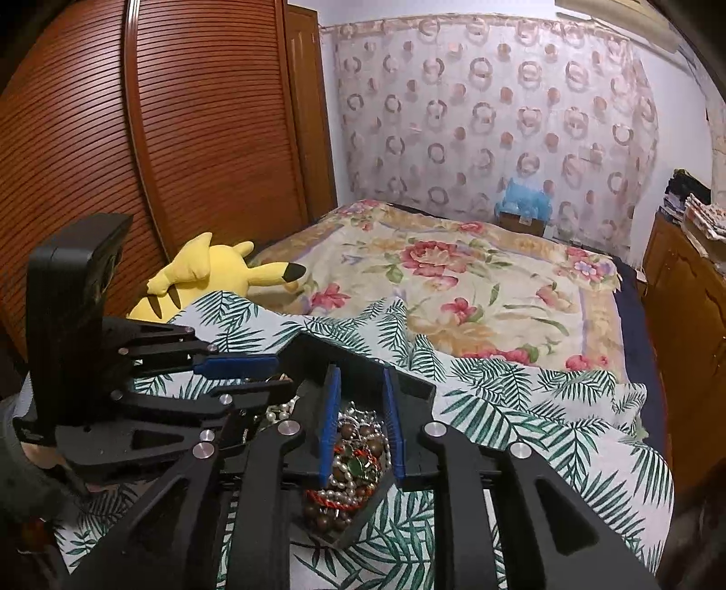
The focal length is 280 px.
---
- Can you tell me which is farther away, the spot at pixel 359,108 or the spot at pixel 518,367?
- My answer is the spot at pixel 359,108.
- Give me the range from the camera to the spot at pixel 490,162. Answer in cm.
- Maybe 151cm.
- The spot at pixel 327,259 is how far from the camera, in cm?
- Maybe 100cm.
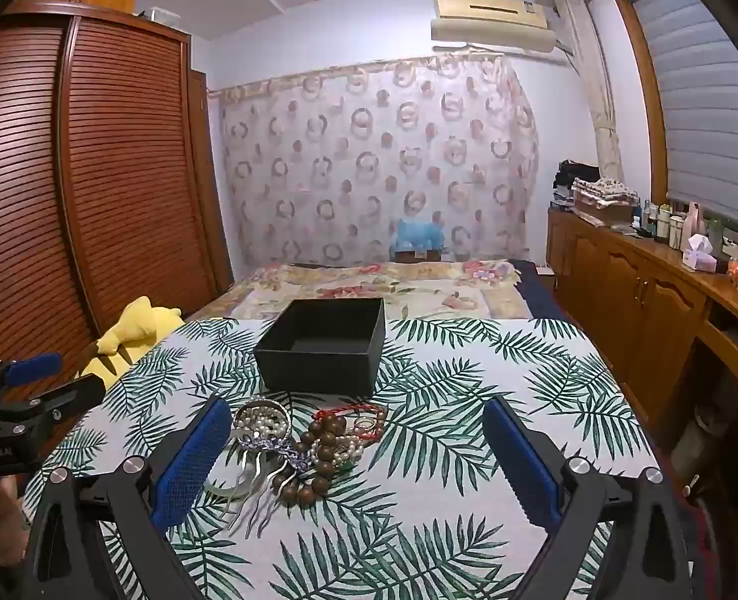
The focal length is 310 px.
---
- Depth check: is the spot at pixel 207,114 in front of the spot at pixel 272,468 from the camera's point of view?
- no
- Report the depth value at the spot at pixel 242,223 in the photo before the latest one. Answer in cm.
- I'd say 103cm.
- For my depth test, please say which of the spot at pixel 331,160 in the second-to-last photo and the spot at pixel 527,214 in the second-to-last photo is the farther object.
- The spot at pixel 331,160 in the second-to-last photo is further.
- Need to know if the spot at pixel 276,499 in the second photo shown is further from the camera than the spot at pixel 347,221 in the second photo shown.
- no
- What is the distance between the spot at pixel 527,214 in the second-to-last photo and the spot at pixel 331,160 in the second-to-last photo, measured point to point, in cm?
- That's roughly 154cm.
